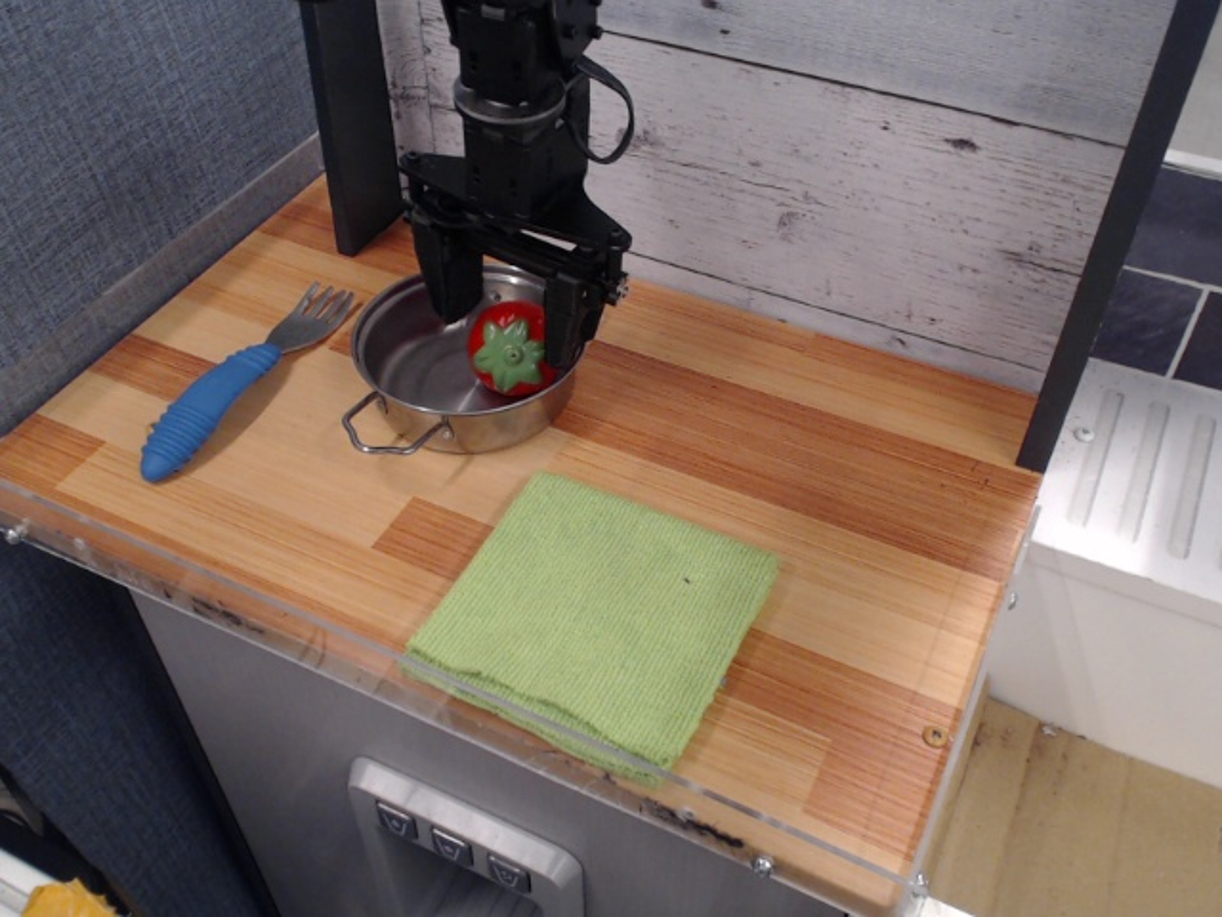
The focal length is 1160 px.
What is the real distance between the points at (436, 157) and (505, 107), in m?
0.066
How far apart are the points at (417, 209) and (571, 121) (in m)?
0.073
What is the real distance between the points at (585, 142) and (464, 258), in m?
0.073
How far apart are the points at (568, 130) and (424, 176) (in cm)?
6.1
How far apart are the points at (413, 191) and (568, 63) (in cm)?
9.8
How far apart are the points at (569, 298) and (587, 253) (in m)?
0.018
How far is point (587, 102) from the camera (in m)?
0.439
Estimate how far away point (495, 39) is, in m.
0.388
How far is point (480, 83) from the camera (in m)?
0.402
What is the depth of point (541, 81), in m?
0.400
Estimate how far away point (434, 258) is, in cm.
46.7
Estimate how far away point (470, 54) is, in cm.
39.5
